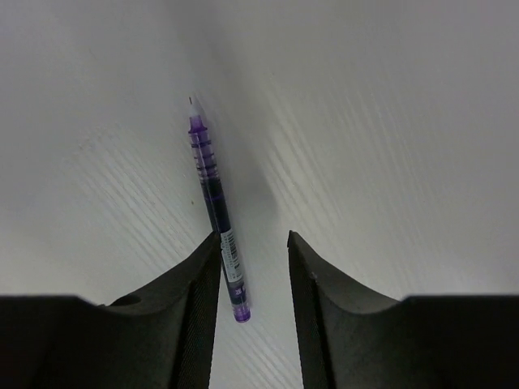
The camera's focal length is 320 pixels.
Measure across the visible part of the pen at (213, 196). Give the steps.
Real size ≈ 12.3 cm
Opposite edges: (189, 98), (245, 321)
Size in the image = √((245 - 189)² + (321 - 98)²) = 230 px
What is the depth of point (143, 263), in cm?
16.9
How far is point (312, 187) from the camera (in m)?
0.17
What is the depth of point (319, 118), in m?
0.15
